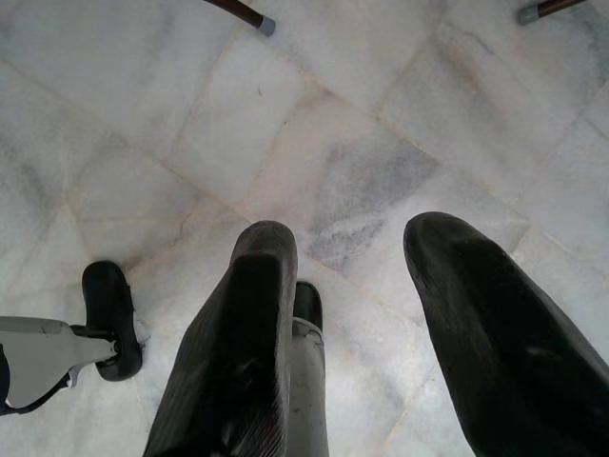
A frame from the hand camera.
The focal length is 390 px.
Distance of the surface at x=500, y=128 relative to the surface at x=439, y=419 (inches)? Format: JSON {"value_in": 19.1}
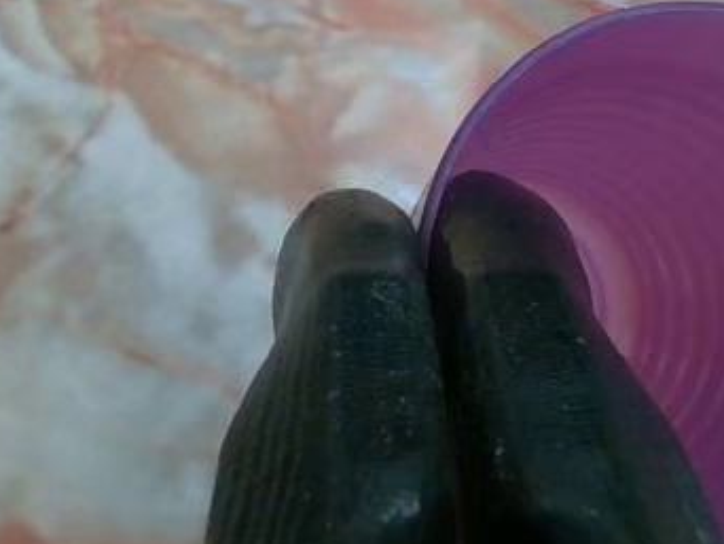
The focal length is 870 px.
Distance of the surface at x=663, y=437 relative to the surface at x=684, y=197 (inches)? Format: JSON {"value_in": 3.6}
